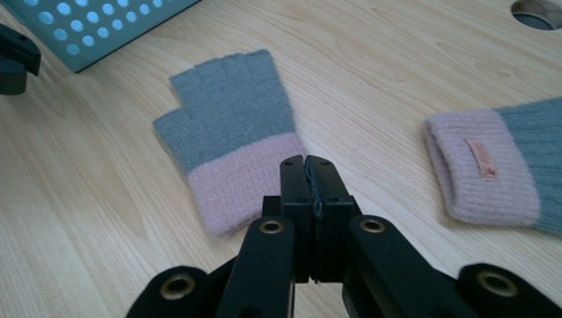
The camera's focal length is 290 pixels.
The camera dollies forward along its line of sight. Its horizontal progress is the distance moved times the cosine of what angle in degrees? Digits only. 61
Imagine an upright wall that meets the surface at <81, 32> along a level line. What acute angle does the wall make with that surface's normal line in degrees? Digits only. 89
